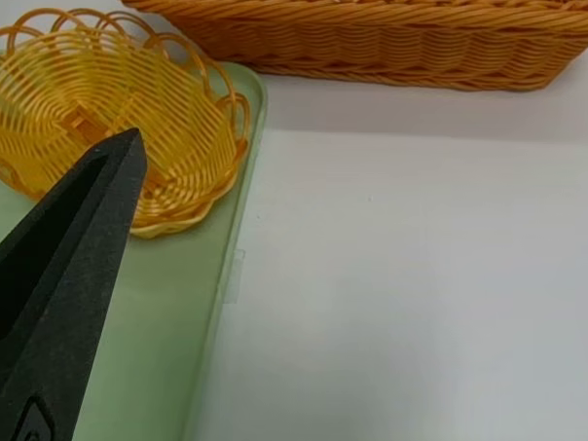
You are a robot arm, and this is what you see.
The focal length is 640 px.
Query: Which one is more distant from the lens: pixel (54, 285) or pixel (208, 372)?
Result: Pixel (208, 372).
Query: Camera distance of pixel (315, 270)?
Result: 32.8 cm.
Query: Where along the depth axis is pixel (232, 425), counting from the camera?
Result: 28.8 cm.
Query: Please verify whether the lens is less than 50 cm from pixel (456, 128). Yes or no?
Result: Yes.
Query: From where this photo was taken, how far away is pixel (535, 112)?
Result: 37.4 cm.
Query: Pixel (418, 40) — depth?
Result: 33.9 cm.
